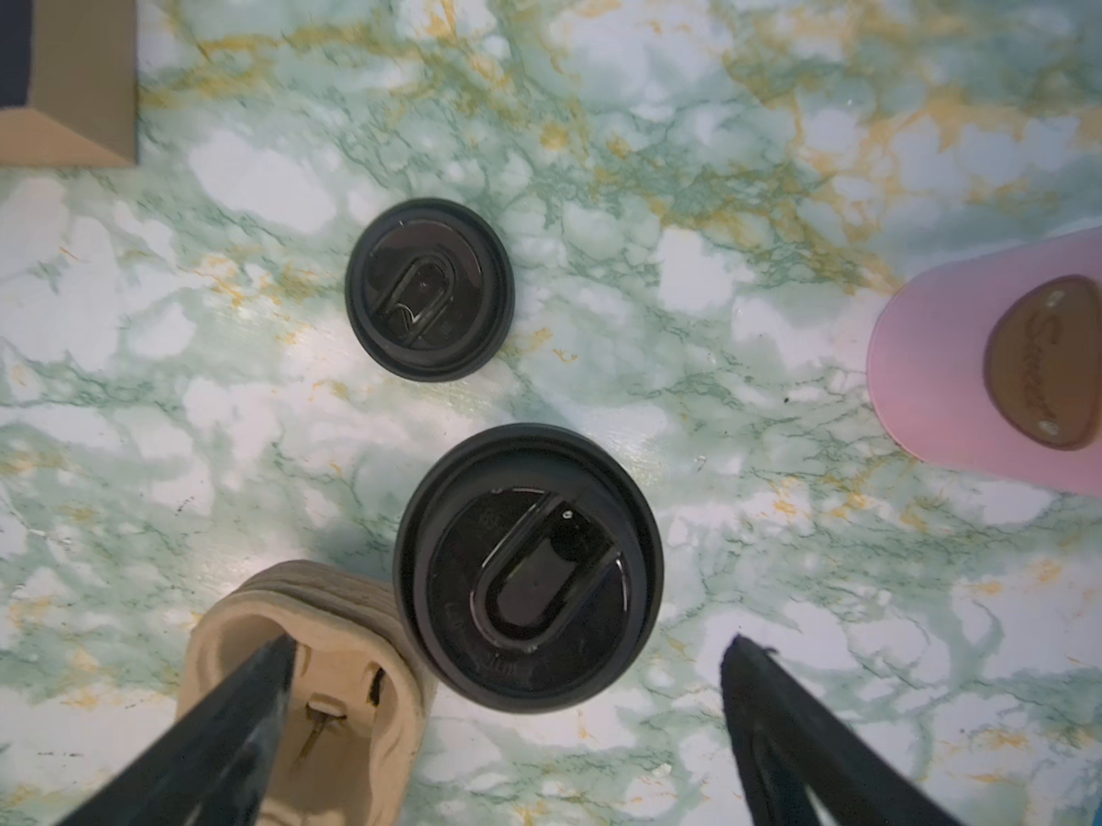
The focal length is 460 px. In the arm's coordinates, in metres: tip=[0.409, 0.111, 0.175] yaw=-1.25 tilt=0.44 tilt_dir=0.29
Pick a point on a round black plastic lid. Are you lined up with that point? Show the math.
Round black plastic lid: at (528, 564)
Where the gripper would land: (493, 585)
Error right in the image ≈ 0.010 m
Error up in the image ≈ 0.006 m
Image right, in the arm's axes = (cos(yaw), sin(yaw)) = (cos(-1.25), sin(-1.25)) = (0.315, -0.949)
Image up, in the arm's axes = (-sin(yaw), cos(yaw)) = (0.949, 0.315)
Move = error right × image right + error up × image up = 0.010 × (0.315, -0.949) + 0.006 × (0.949, 0.315) = (0.009, -0.008) m
New position = tip + move = (0.409, 0.111) + (0.009, -0.008) = (0.418, 0.103) m
Distance to move = √(0.009² + (-0.008)²) = 0.012 m
Lined up (within 0.02 m)? 0.012 < 0.02, so yes
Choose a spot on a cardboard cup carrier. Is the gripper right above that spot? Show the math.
Cardboard cup carrier: at (335, 608)
Where the gripper would land: (493, 585)
Error right in the image ≈ -0.066 m
Error up in the image ≈ -0.033 m
Image right, in the arm's axes = (cos(yaw), sin(yaw)) = (cos(-1.25), sin(-1.25)) = (0.315, -0.949)
Image up, in the arm's axes = (-sin(yaw), cos(yaw)) = (0.949, 0.315)
Move = error right × image right + error up × image up = -0.066 × (0.315, -0.949) + (-0.033) × (0.949, 0.315) = (-0.052, 0.052) m
New position = tip + move = (0.409, 0.111) + (-0.052, 0.052) = (0.357, 0.163) m
Distance to move = √((-0.052)² + 0.052²) = 0.074 m
Lined up (within 0.02 m)? 0.074 ≥ 0.02, so no
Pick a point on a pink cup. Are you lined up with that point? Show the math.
Pink cup: at (922, 358)
Where the gripper would land: (493, 585)
Error right in the image ≈ 0.207 m
Error up in the image ≈ 0.070 m
Image right, in the arm's axes = (cos(yaw), sin(yaw)) = (cos(-1.25), sin(-1.25)) = (0.315, -0.949)
Image up, in the arm's axes = (-sin(yaw), cos(yaw)) = (0.949, 0.315)
Move = error right × image right + error up × image up = 0.207 × (0.315, -0.949) + 0.070 × (0.949, 0.315) = (0.132, -0.174) m
New position = tip + move = (0.409, 0.111) + (0.132, -0.174) = (0.541, -0.063) m
Distance to move = √(0.132² + (-0.174)²) = 0.218 m
Lined up (within 0.02 m)? 0.218 ≥ 0.02, so no
